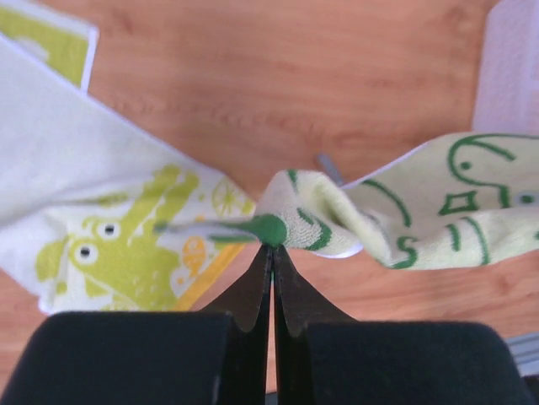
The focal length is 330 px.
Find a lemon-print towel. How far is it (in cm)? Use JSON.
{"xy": [88, 183], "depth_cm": 34.2}
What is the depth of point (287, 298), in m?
0.083
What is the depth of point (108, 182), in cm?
34.9
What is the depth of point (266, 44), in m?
0.390
